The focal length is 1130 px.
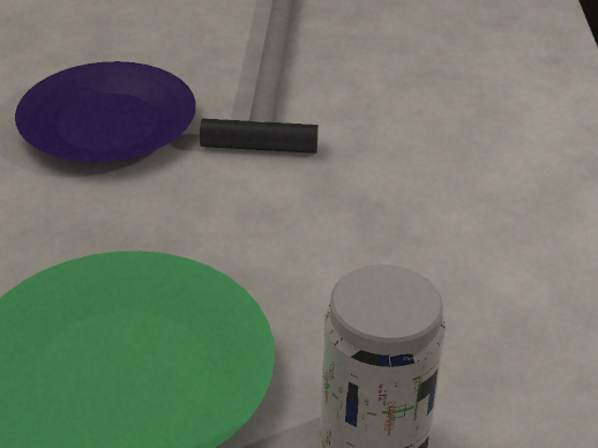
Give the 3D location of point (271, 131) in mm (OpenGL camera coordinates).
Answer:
(-25, 87, -1056)

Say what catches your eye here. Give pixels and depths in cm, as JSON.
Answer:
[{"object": "jar", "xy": [380, 372], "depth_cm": 70.4}, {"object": "hammer", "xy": [267, 89], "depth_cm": 110.9}, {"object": "plate", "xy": [105, 111], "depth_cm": 111.3}]

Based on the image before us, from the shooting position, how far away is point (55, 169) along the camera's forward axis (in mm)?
1046

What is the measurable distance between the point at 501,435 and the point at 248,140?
1.261ft

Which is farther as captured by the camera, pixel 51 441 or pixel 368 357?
pixel 51 441

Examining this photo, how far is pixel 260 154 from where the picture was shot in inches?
42.09

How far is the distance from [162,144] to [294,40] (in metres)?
0.26

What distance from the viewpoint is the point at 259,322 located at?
863mm

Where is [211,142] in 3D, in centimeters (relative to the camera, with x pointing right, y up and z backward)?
(-8.2, 7.6, -106.2)

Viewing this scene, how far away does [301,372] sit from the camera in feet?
2.81

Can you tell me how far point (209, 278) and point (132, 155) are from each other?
188 mm

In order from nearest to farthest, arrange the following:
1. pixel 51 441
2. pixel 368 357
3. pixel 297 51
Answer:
pixel 368 357
pixel 51 441
pixel 297 51

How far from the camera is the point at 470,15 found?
4.195ft

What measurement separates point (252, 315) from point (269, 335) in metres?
0.03

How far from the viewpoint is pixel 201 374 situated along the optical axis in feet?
2.78

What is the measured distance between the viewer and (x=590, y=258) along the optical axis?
0.96 metres

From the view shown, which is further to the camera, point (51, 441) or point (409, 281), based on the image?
point (51, 441)

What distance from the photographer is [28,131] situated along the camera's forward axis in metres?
1.06
